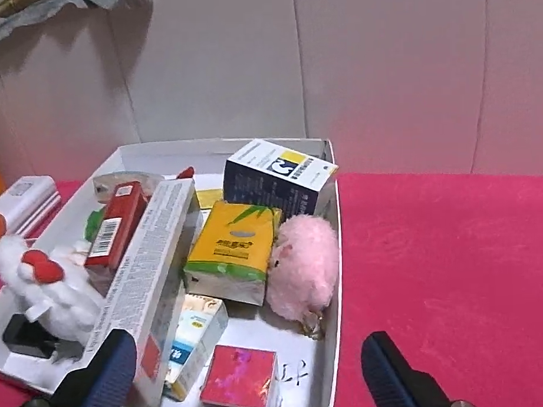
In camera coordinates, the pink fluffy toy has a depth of 211 millimeters.
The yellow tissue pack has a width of 53 millimeters.
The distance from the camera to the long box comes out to 205 millimeters.
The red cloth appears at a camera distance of 220 millimeters.
